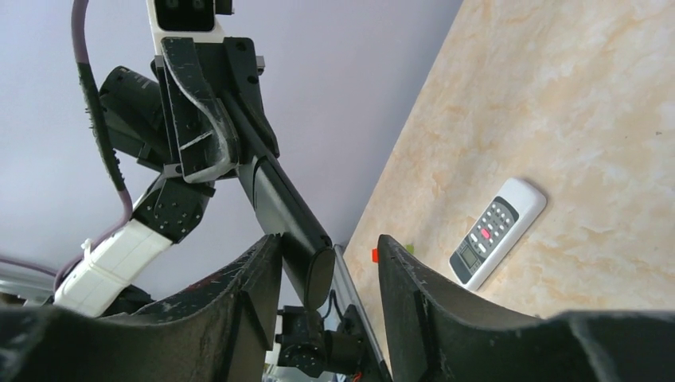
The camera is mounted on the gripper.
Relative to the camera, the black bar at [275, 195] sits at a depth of 16 cm.
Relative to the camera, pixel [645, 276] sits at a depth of 25 cm.
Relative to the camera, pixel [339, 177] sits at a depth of 79 cm.
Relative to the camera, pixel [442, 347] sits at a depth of 6 cm.
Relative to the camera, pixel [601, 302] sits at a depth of 27 cm.
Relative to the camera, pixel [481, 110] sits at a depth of 49 cm.
